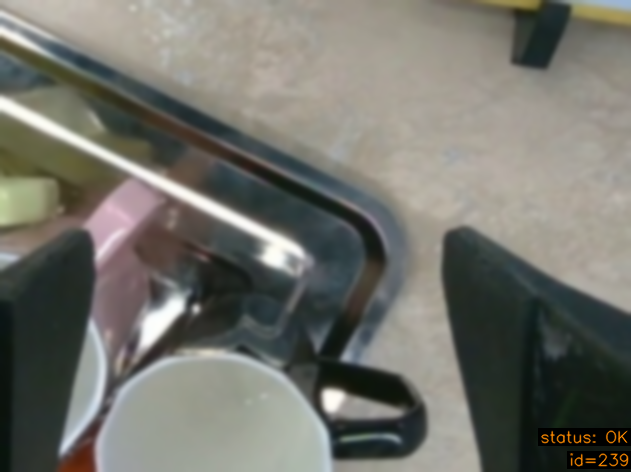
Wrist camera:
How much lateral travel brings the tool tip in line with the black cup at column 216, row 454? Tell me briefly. About 2.0 cm to the left.
